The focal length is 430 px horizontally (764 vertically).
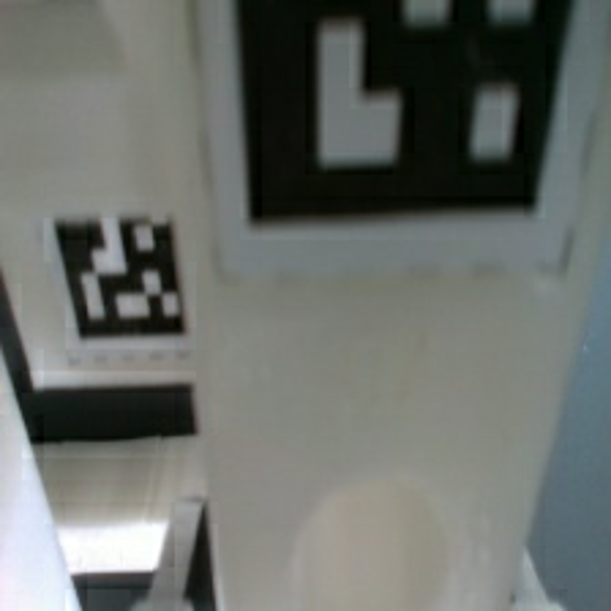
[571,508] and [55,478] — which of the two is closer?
[55,478]

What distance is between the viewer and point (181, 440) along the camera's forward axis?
225 mm

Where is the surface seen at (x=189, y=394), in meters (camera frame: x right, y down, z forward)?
(-0.060, 0.026, 0.216)

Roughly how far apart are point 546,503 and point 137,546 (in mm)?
224

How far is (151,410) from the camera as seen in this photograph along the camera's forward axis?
21.9cm

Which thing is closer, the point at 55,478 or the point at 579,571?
the point at 55,478

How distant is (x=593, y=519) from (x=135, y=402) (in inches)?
10.35

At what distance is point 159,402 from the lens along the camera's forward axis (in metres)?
0.217

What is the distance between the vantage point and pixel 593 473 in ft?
0.796

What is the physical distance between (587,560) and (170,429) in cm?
25.6

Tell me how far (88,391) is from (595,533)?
0.291m

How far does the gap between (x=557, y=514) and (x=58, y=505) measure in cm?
27.1

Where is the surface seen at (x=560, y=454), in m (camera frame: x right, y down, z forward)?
(0.137, 0.047, 0.236)

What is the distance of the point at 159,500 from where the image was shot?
8.25 inches

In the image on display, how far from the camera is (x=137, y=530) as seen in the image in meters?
0.205

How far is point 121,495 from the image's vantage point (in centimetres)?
21.2

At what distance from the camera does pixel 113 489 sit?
21.3 cm

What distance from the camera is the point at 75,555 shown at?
21.0 cm

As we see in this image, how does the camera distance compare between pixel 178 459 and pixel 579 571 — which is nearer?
pixel 178 459

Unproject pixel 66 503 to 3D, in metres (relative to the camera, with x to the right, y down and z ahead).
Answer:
(-0.118, 0.056, 0.211)

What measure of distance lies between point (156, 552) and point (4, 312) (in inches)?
3.63
